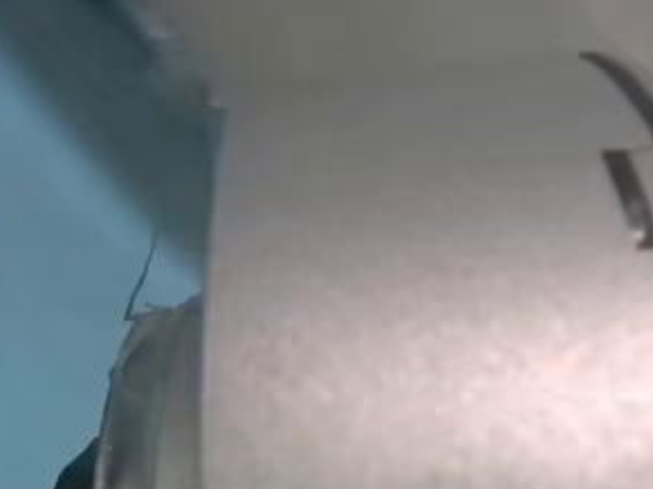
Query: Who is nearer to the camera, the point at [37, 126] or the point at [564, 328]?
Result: The point at [564, 328]
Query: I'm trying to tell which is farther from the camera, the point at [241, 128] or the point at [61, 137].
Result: The point at [61, 137]
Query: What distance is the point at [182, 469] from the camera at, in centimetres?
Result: 6.0 centimetres
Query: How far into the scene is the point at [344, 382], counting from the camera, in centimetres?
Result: 6.0 centimetres
